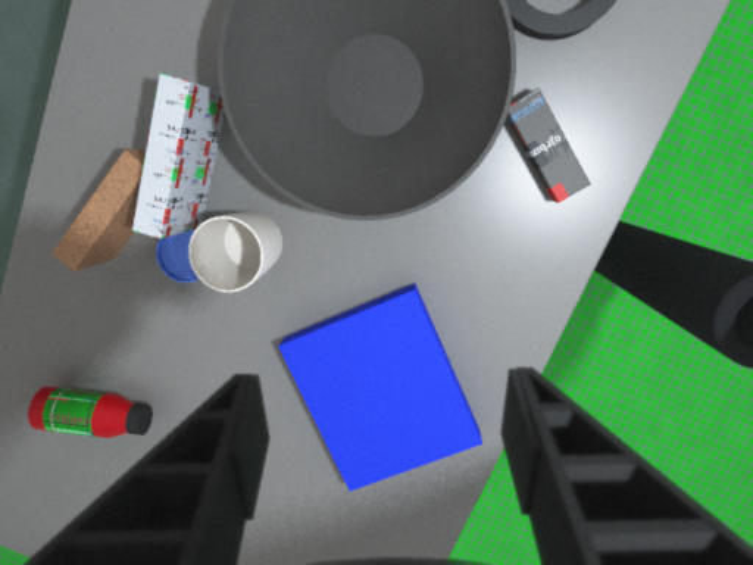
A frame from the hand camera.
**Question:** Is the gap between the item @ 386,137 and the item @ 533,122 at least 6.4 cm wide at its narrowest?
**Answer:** no

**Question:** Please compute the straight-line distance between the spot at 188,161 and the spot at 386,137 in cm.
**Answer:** roughly 17.0 cm

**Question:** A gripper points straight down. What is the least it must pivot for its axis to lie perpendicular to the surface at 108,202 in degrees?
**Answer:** roughly 0°

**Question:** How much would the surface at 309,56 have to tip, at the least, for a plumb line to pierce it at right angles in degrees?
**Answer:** roughly 49°

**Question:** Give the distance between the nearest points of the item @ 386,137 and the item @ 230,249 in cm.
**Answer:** roughly 4.3 cm

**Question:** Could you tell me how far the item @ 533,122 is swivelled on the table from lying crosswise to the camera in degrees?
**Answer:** roughly 58°

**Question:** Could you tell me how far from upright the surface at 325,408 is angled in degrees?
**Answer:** roughly 90°

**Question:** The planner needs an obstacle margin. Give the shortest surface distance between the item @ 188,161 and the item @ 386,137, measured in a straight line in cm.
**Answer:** roughly 2.4 cm

